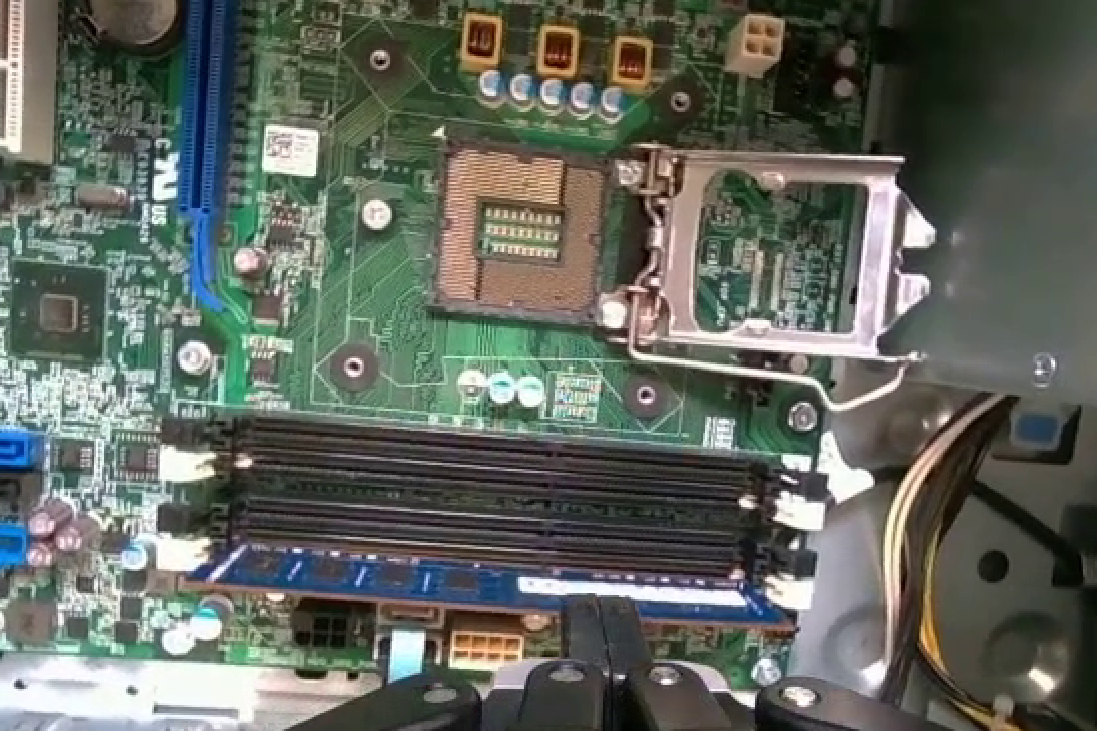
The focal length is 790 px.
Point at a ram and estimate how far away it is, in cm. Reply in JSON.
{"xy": [479, 585], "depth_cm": 18.4}
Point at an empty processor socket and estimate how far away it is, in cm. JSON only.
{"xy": [521, 229], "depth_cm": 19.9}
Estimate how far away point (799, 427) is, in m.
0.210
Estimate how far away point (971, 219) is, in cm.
17.1
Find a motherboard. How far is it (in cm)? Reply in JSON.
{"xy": [361, 303], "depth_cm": 19.8}
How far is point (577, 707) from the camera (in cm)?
10.6
